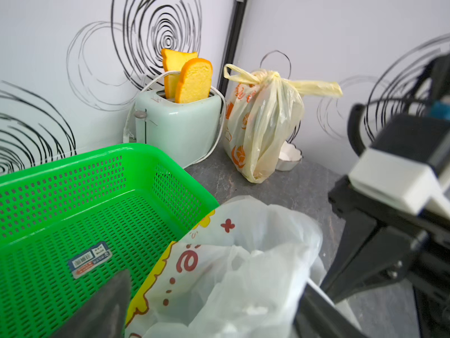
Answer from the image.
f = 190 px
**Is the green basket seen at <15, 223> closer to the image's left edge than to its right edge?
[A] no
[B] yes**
B

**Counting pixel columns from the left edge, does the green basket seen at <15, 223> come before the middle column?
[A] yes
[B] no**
A

